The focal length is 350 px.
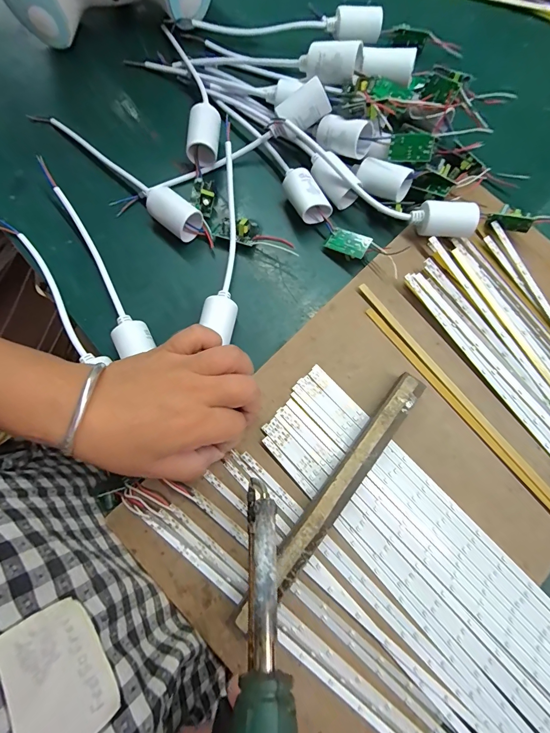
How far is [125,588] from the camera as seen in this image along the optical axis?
0.698 ft

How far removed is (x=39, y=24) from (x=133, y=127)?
0.121m

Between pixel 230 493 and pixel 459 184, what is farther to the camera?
pixel 459 184

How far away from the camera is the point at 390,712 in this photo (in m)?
0.234

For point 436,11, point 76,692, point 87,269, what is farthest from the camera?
point 436,11

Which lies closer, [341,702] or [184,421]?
[184,421]

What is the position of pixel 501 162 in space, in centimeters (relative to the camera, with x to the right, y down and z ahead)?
(21.5, -19.4, 33.0)

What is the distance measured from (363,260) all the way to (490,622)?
0.294 m

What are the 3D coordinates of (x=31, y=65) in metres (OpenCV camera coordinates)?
(-0.246, -0.305, 0.351)

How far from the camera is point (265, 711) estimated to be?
15.9cm

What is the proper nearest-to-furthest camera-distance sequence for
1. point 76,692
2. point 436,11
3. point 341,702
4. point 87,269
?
point 76,692 < point 341,702 < point 87,269 < point 436,11

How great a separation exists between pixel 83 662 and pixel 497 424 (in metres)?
0.308

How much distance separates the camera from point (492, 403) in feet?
0.927

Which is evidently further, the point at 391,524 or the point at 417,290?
the point at 417,290

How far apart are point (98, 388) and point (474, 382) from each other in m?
0.281

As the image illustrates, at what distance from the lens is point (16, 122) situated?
34.1 centimetres

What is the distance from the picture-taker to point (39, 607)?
0.170m

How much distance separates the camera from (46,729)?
0.145m

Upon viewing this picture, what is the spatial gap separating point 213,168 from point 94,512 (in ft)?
1.029

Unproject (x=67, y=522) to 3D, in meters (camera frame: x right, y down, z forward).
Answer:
(-0.133, 0.101, 0.223)

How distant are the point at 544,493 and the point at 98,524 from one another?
13.40 inches

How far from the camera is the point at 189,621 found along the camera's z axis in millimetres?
248

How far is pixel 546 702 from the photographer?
9.38 inches
